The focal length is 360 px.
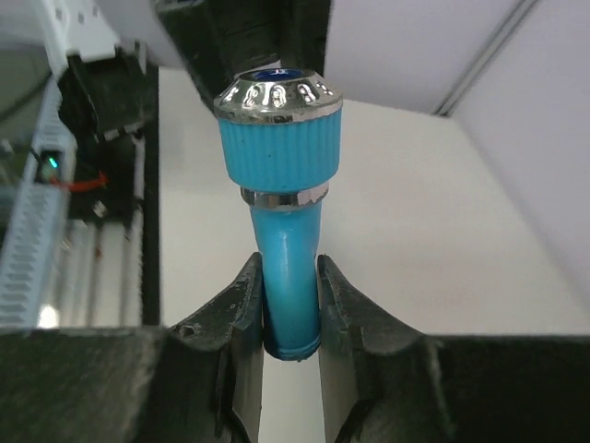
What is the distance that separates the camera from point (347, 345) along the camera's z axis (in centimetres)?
7.3

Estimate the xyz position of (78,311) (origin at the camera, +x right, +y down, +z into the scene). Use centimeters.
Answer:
(-21.7, 8.9, 35.3)

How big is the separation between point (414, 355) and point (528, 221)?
836 mm

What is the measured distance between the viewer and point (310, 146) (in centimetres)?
9.1

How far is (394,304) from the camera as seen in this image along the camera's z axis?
49.0 centimetres

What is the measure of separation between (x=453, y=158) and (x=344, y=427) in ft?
2.616

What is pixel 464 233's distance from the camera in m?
0.637

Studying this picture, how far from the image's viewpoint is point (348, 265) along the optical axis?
1.653ft

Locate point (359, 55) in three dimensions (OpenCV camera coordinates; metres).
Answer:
(0.132, -0.357, 0.774)

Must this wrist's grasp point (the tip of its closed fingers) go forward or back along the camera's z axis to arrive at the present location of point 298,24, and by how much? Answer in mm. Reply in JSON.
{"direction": "forward", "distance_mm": 22}

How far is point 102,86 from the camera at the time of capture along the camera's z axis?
0.353 metres

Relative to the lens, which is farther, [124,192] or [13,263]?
[124,192]

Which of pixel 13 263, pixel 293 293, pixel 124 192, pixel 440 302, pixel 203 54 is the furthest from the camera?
pixel 440 302

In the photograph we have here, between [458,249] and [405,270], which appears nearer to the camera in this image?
[405,270]

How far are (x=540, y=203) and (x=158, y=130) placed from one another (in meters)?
0.731

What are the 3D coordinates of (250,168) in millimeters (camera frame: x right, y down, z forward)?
(-12, -14, 94)

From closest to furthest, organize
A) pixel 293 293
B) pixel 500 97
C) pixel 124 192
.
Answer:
pixel 293 293
pixel 124 192
pixel 500 97

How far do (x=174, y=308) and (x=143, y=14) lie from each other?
52.9cm

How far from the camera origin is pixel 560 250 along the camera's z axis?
685 millimetres

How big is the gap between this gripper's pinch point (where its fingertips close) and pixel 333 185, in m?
0.456

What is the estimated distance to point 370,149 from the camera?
69.6 cm

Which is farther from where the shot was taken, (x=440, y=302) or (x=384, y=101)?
(x=384, y=101)

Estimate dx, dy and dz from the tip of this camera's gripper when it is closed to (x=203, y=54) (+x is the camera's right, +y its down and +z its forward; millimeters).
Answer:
(-42, -94, 17)

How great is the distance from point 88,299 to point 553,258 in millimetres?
775

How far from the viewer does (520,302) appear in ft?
1.897

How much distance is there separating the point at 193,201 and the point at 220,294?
1.319 feet

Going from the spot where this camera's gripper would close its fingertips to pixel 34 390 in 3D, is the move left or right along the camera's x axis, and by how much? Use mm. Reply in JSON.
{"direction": "left", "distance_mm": 21}
